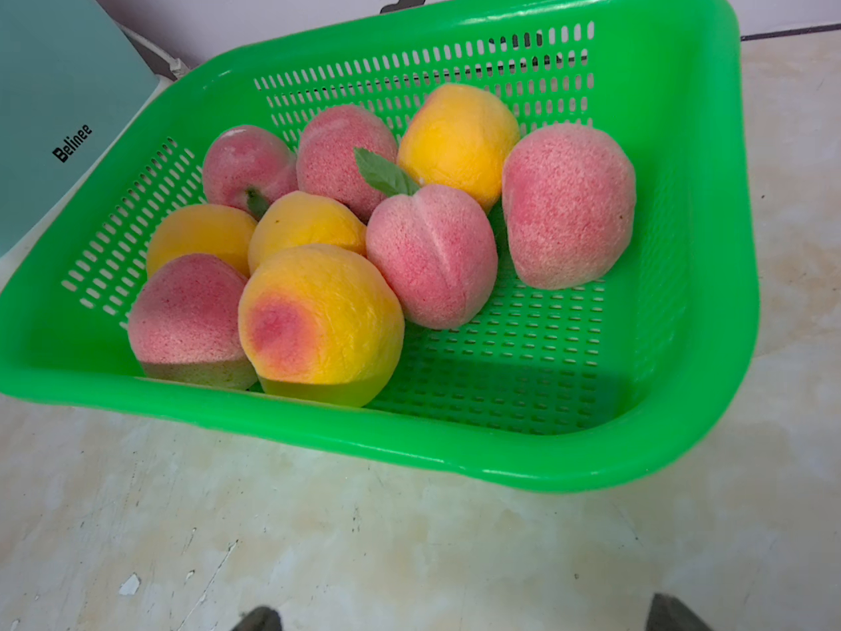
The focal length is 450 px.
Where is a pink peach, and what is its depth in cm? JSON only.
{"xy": [432, 241], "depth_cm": 22.8}
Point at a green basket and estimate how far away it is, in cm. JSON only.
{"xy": [582, 383], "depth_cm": 24.3}
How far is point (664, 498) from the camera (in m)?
0.21
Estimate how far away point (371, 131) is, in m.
0.28
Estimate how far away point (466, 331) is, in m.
0.28
